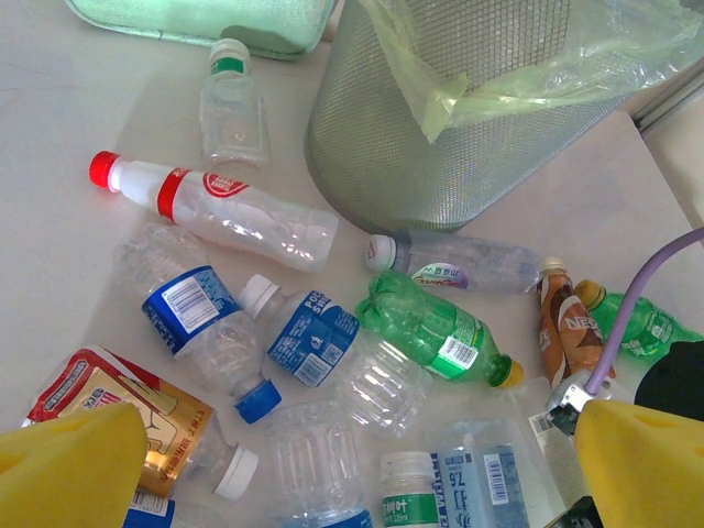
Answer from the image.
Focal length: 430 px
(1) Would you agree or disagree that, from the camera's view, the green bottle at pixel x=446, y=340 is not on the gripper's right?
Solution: disagree
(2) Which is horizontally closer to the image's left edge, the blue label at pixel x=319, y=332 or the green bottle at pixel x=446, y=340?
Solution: the blue label
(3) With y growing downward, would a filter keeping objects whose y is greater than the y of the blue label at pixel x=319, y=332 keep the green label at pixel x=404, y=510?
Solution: yes
